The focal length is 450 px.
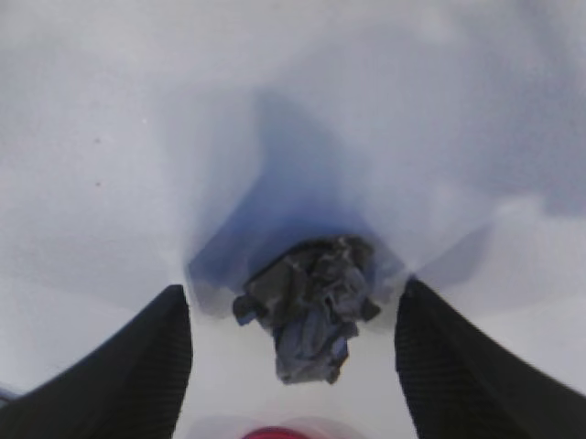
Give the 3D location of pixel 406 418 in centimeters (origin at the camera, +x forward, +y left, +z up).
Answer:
(14.4, -3.6, -6.9)

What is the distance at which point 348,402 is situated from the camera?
0.465 ft

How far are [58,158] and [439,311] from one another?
0.307 feet

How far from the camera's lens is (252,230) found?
4.39 inches

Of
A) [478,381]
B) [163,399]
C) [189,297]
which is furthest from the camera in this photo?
[189,297]

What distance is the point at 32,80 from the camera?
0.316 feet

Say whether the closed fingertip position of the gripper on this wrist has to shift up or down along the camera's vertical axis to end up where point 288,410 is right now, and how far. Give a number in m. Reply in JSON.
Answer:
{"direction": "down", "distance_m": 0.042}

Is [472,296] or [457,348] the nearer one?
[457,348]

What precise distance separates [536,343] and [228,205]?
3.57 inches

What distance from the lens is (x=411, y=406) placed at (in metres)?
0.11

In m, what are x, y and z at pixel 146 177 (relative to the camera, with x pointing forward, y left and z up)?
(0.106, 0.035, 0.006)

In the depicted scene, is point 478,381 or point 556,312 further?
point 556,312

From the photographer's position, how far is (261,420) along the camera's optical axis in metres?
0.15

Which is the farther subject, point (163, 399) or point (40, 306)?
point (40, 306)

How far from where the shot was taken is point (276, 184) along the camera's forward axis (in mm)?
104

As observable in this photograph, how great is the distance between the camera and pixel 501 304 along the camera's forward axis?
0.383 feet

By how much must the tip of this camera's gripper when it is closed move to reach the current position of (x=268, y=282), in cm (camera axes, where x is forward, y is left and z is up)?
(-1.4, 0.5, 0.6)

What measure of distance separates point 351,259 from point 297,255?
0.01m

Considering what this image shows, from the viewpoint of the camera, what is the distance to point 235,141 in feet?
0.33

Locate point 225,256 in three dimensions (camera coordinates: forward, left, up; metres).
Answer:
(0.116, 0.018, -0.014)

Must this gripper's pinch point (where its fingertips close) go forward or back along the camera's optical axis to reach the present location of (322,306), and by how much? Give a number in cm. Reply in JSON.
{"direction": "back", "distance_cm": 1.8}

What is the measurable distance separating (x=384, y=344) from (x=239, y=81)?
3.25 inches

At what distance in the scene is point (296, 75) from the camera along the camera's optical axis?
3.59 inches

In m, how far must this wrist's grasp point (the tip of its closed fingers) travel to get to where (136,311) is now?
0.04

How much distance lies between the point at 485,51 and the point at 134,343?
88 millimetres

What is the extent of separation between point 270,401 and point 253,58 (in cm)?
10.7

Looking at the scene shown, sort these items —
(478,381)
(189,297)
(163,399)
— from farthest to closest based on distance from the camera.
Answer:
(189,297) > (163,399) > (478,381)
